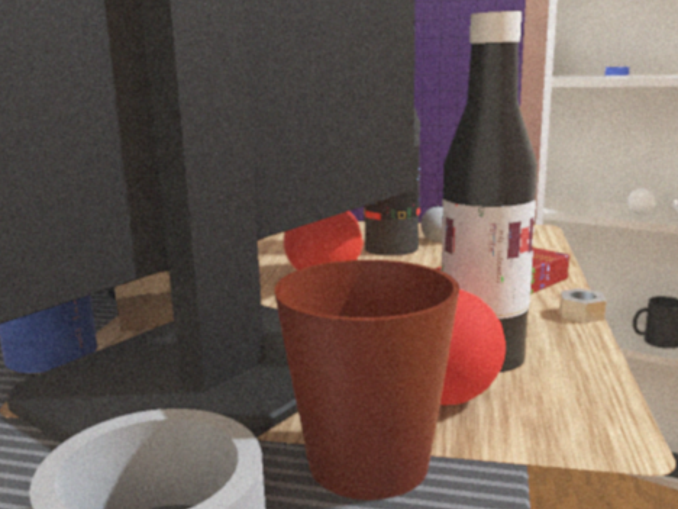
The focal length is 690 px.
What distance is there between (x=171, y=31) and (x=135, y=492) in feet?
0.788

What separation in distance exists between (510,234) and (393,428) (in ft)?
0.572

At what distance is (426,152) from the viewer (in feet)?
3.313

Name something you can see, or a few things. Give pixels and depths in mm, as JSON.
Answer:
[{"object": "box", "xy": [145, 302], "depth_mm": 552}, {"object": "bottle", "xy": [493, 184], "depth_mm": 434}, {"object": "cup", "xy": [368, 369], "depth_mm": 308}, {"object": "monitor", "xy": [113, 134], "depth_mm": 379}]

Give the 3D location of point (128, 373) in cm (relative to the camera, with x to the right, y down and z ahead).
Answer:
(-14.2, 8.0, 45.7)

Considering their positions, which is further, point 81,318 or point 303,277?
point 81,318

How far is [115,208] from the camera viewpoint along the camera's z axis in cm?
38.7

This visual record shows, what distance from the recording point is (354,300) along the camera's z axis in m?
0.385

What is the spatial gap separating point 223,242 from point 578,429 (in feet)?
0.774

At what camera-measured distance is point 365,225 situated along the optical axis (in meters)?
0.752

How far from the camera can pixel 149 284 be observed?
0.573m

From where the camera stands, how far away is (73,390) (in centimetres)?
43.4

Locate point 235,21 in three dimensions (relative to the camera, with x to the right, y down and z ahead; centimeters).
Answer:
(-6.1, -13.7, 40.4)

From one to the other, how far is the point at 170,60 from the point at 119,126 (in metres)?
0.047

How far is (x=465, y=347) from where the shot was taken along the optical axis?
39.4 cm

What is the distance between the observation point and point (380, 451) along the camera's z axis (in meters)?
0.327
